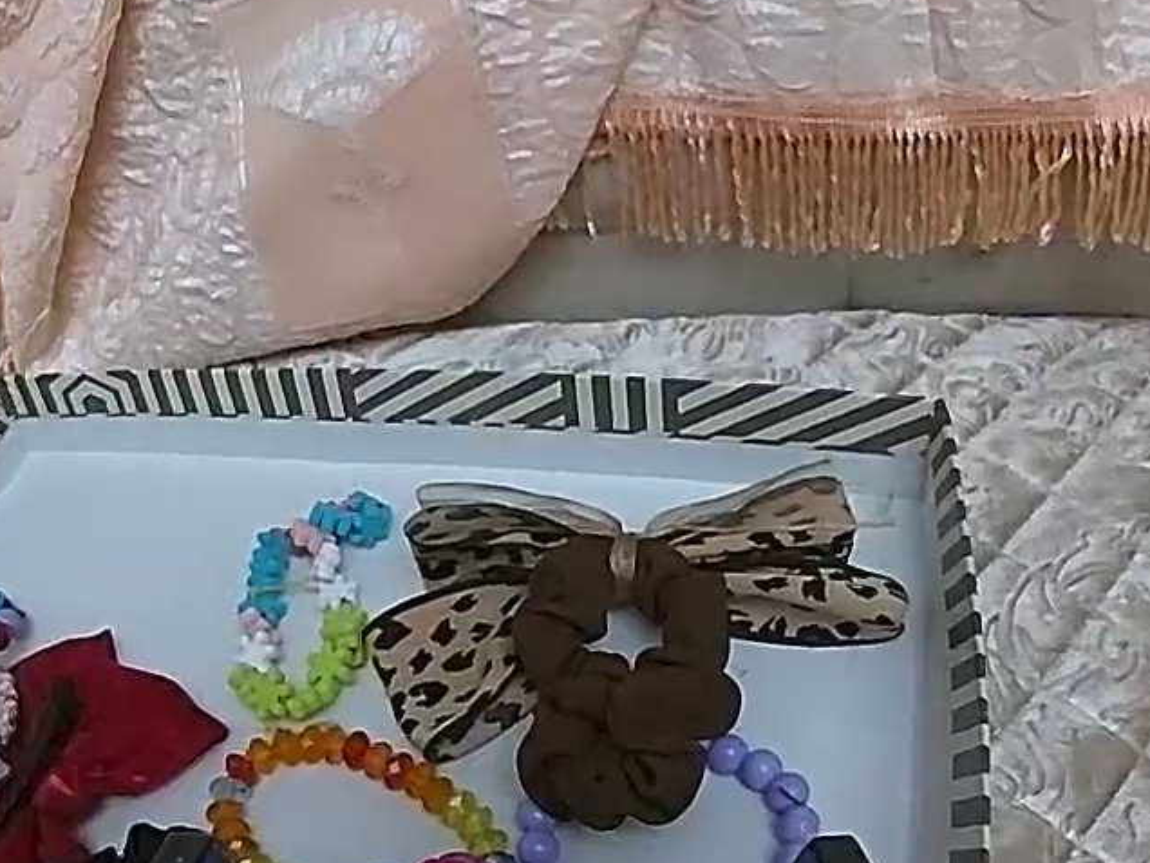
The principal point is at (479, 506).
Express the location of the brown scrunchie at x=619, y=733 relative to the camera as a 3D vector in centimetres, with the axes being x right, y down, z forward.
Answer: [2.7, 3.4, 23.7]
